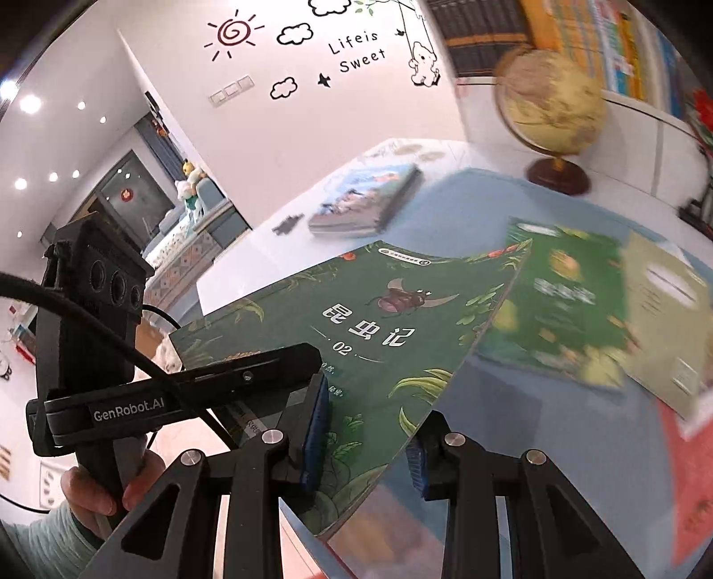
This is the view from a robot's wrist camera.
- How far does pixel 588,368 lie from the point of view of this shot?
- approximately 0.180 metres
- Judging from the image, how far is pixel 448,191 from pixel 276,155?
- approximately 1.243 metres
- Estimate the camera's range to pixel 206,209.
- approximately 1.505 metres
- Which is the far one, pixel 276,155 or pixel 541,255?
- pixel 276,155
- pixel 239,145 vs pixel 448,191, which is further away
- pixel 239,145
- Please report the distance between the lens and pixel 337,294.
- approximately 0.175 metres
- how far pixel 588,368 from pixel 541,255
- approximately 0.152 metres
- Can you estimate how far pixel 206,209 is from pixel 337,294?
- approximately 1.779 metres
